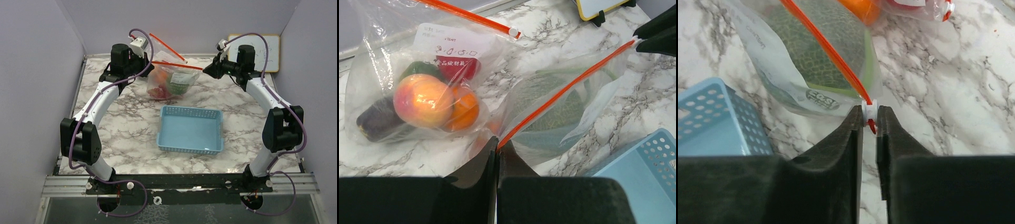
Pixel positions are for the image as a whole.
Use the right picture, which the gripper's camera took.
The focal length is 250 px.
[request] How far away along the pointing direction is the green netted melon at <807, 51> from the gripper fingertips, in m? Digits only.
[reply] 0.054
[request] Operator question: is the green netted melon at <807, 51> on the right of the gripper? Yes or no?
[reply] No.
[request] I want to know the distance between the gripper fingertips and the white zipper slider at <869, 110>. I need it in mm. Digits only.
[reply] 3
